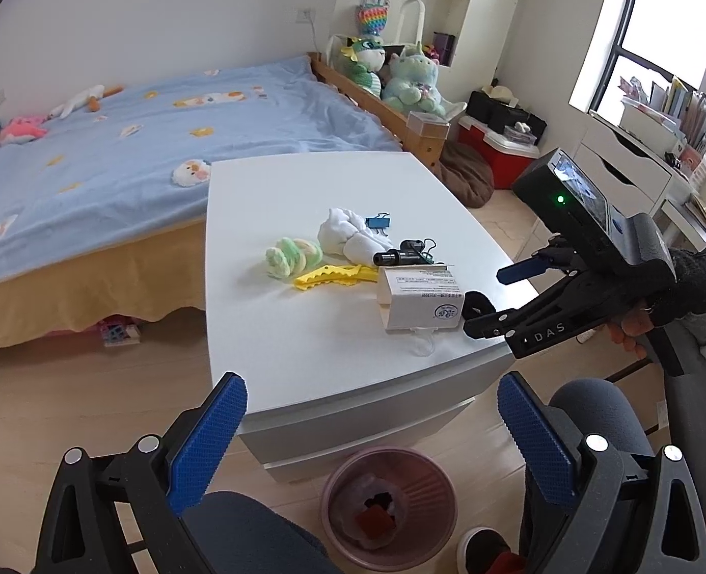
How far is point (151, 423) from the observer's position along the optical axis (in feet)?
1.897

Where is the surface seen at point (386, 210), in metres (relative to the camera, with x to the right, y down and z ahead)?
(0.042, -0.097, 0.385)

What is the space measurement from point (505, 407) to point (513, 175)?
5.773 feet

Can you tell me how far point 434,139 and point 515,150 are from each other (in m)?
1.135

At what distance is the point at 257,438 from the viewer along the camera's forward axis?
0.810ft

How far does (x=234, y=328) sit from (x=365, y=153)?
380 mm

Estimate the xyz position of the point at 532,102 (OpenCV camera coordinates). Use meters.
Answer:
(1.004, -1.064, 1.347)

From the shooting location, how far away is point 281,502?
522mm

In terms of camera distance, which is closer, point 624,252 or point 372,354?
point 624,252

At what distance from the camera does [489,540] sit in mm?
418

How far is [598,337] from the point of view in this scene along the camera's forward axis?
0.947 m

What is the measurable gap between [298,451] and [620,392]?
39.0 centimetres

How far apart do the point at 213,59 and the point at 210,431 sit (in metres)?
1.605

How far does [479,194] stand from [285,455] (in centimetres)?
139.6

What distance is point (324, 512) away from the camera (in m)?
0.363

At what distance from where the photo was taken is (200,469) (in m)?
0.071

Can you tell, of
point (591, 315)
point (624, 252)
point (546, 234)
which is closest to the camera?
point (624, 252)

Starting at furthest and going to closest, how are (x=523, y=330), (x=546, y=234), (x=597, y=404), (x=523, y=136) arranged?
1. (x=523, y=136)
2. (x=546, y=234)
3. (x=597, y=404)
4. (x=523, y=330)

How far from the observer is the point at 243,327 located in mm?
245

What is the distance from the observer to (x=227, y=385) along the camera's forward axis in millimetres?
98

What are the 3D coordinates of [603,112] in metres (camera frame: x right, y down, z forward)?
(1.390, -1.003, 1.129)

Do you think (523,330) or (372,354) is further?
(372,354)
